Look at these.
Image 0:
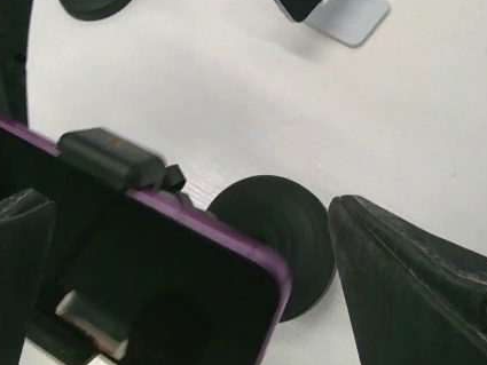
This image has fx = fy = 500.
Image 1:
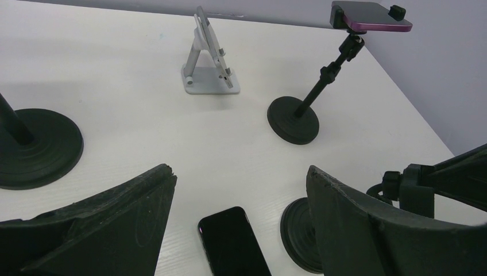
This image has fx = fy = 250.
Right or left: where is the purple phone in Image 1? Right
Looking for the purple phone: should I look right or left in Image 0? Left
